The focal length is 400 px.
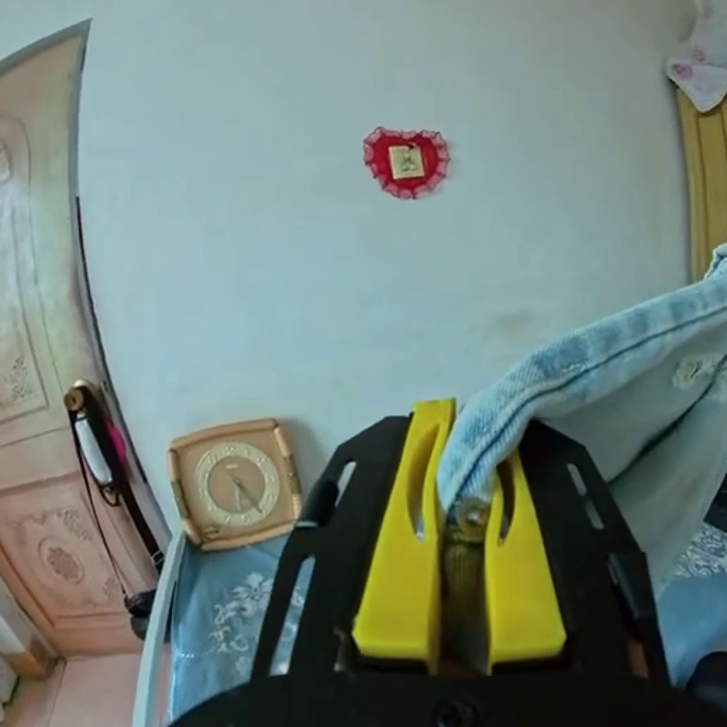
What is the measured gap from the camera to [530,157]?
4.826 ft

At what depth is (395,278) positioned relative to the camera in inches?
57.02

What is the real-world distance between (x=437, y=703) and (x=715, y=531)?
54.85 inches

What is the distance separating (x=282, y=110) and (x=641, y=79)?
185.2 centimetres

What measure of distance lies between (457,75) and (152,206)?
1237mm

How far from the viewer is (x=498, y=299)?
1.531 metres

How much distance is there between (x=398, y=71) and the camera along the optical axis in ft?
4.378

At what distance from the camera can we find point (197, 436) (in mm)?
1354

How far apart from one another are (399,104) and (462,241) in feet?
1.934

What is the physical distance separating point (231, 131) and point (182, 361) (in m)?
0.810

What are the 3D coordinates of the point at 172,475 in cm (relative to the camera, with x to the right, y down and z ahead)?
(-69.1, 36.8, 131.5)

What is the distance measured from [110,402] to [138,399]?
0.123 meters

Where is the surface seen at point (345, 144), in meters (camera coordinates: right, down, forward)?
(-0.094, -0.788, 1.348)

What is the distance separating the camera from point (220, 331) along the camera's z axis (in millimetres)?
1366

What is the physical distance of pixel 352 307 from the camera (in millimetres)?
1436

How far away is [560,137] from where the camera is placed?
58.20 inches

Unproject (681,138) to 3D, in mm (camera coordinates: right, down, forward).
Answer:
(1700, -1390, 1600)

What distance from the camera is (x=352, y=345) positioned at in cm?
145.5
